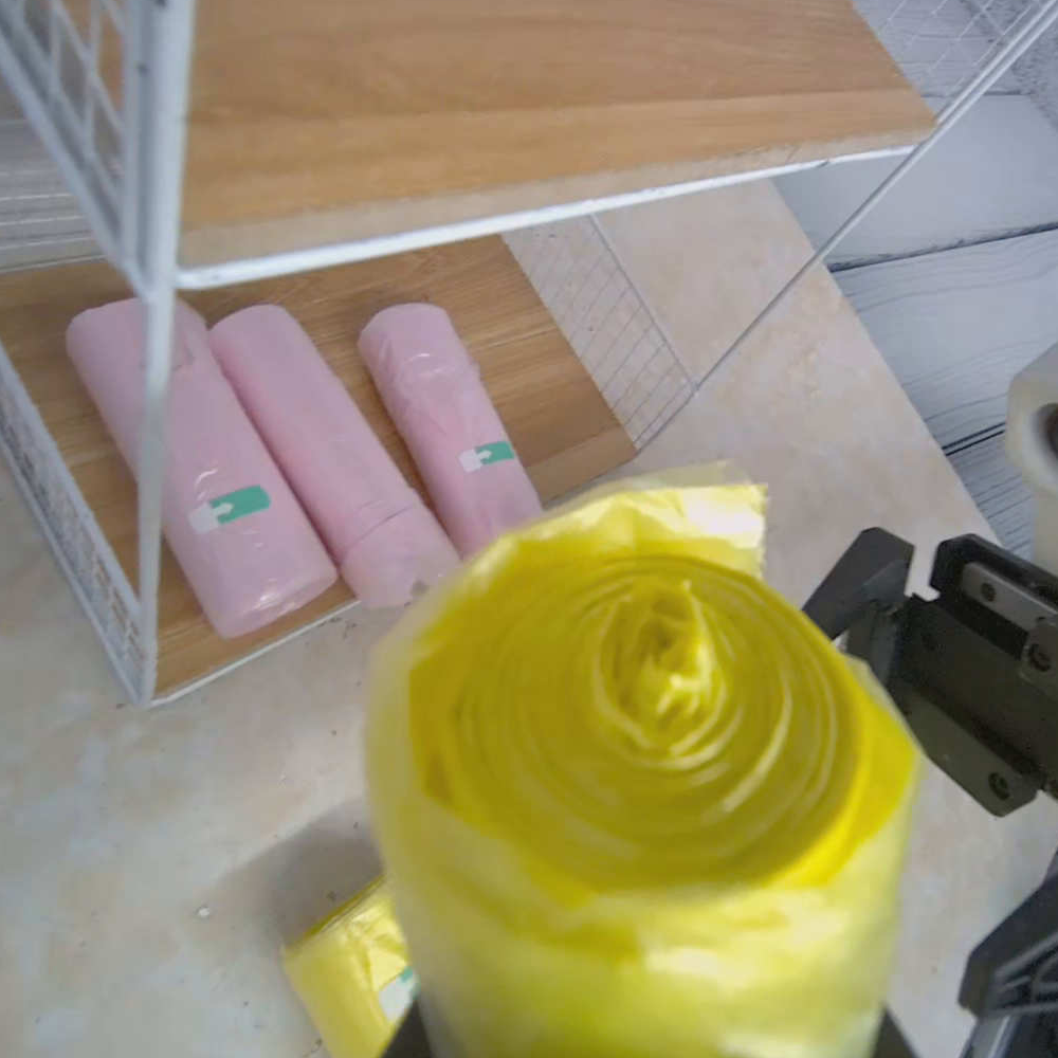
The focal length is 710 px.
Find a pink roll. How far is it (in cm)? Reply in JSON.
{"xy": [425, 376], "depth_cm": 35.4}
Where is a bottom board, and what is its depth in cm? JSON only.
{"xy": [560, 420], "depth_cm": 44.2}
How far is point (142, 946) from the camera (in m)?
0.253
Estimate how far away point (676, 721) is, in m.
0.068
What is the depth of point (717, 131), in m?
0.198
